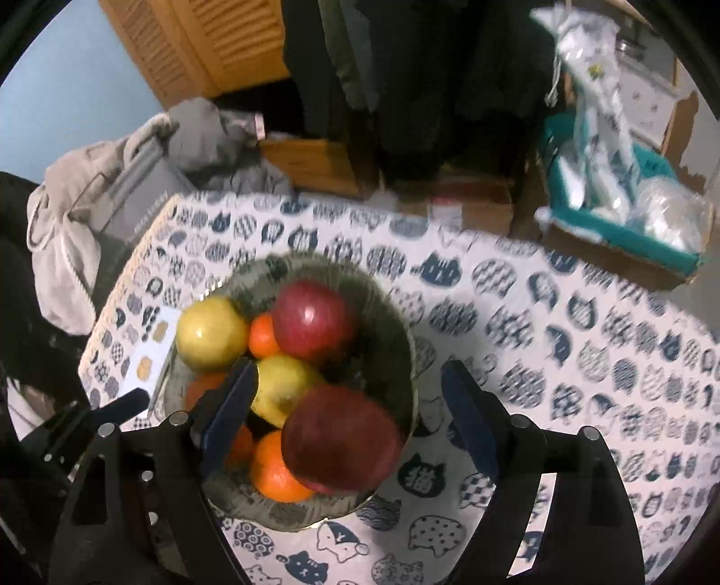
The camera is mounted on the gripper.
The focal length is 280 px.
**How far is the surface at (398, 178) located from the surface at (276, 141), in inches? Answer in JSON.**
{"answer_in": 15.2}

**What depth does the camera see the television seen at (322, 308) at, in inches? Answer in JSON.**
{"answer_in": null}

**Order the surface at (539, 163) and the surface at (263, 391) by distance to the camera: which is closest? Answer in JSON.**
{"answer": "surface at (263, 391)"}

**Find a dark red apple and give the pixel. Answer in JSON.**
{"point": [342, 443]}

